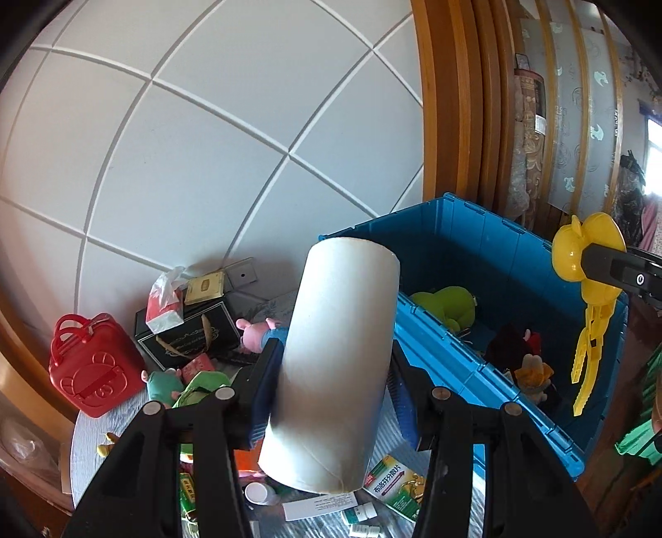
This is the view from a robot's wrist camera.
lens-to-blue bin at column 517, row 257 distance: 47.6 cm
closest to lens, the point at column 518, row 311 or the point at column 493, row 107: the point at column 518, row 311
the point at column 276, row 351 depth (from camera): 10.1 cm
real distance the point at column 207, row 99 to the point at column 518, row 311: 90.7 cm
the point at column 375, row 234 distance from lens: 55.4 cm
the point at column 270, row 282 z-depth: 77.8 cm
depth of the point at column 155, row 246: 54.9 cm
